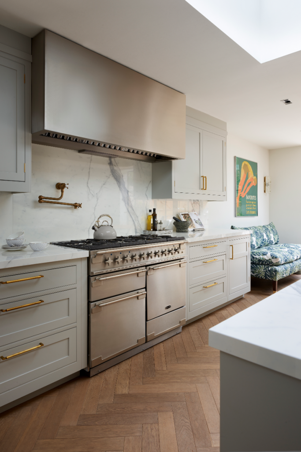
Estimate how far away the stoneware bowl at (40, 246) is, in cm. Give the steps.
Edges: (29, 244), (49, 244)
Real size ≈ 13.6 cm
Size in pixels = 49 − 29 = 20 px
Focal length ≈ 290 px
Depth = focal length × real size / size in pixels = 290 × 13.6 / 20 = 197.2 cm
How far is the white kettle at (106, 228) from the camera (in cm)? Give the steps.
Edges: (104, 214), (104, 239)
Real size ≈ 22.2 cm
Size in pixels = 239 − 214 = 25 px
Depth = focal length × real size / size in pixels = 290 × 22.2 / 25 = 257.5 cm
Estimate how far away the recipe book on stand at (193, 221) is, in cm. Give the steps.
Edges: (179, 212), (204, 228)
Real size ≈ 41.4 cm
Size in pixels = √((204 − 179)² + (228 − 212)²) = 30 px
Depth = focal length × real size / size in pixels = 290 × 41.4 / 30 = 400.2 cm
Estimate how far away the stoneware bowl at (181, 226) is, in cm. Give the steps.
Edges: (173, 224), (189, 224)
Real size ≈ 20.6 cm
Size in pixels = 189 − 173 = 16 px
Depth = focal length × real size / size in pixels = 290 × 20.6 / 16 = 373.4 cm
